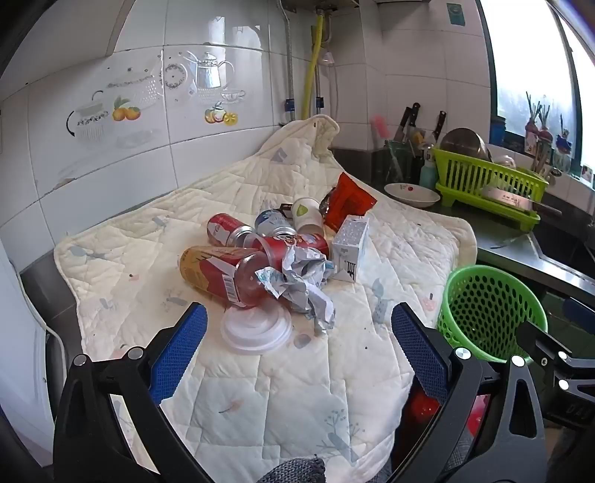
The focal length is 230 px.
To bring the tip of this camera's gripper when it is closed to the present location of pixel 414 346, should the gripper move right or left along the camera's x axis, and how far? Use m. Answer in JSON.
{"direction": "right", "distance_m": 0.050}

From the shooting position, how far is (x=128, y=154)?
0.35 meters

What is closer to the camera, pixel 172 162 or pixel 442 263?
pixel 442 263

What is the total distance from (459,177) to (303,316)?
0.62 meters

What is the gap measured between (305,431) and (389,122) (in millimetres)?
1094

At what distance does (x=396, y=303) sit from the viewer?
295 mm

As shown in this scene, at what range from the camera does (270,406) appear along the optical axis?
0.598 ft

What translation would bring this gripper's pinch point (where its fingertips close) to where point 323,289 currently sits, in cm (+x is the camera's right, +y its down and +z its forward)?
(3.6, 3.8, 20.4)

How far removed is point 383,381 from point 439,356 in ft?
0.58

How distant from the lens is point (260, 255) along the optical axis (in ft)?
0.92

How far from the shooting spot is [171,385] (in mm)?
66

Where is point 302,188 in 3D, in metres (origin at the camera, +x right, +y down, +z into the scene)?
(0.009, -0.135, 0.597)

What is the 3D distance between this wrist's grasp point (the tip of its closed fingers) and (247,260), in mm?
146

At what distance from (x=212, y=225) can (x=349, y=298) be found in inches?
11.09

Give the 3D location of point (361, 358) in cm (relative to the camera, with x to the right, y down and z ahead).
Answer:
(7.0, 13.4, 22.8)

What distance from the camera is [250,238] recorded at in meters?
0.32

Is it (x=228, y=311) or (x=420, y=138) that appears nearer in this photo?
(x=228, y=311)

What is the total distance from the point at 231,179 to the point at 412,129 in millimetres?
797

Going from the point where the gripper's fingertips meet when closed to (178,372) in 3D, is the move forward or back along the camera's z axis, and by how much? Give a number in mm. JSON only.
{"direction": "back", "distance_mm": 57}

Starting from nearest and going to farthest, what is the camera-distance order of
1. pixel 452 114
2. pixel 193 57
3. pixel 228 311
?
pixel 228 311, pixel 193 57, pixel 452 114

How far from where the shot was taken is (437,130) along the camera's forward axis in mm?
756

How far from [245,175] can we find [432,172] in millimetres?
621

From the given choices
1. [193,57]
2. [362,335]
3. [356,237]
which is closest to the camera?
[362,335]

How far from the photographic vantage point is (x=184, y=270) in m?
0.32

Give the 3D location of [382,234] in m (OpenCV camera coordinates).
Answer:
(0.176, -0.012, 0.464)

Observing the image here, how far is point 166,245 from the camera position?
1.404 ft
